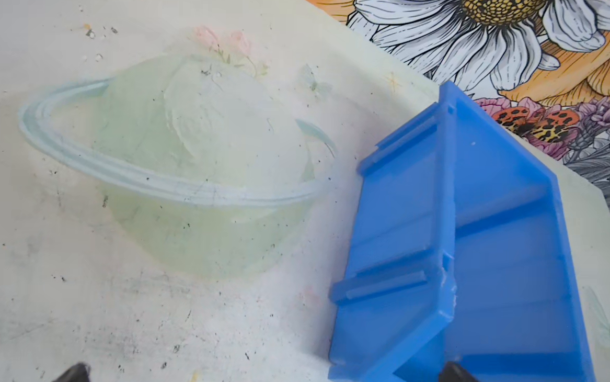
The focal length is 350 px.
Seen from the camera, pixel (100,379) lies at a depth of 19.3cm.
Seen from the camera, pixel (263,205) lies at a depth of 30.2cm.
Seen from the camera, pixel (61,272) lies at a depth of 20.0cm.
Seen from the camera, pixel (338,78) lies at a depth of 43.0cm.
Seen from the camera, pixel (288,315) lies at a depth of 27.7cm.
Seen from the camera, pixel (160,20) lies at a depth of 31.2cm.
